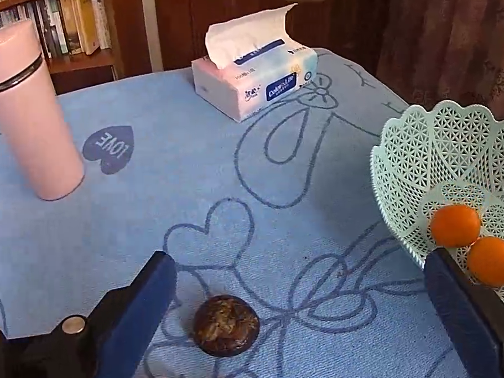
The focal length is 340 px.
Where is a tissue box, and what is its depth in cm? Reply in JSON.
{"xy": [256, 85], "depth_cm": 35.8}
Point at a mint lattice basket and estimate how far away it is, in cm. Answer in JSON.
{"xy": [496, 154], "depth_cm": 31.1}
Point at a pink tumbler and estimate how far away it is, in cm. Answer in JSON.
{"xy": [26, 110], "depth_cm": 20.9}
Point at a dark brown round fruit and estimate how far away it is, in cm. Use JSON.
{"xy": [225, 324], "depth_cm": 18.4}
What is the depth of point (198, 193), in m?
0.286
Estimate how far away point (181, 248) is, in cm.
24.4
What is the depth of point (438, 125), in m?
0.318
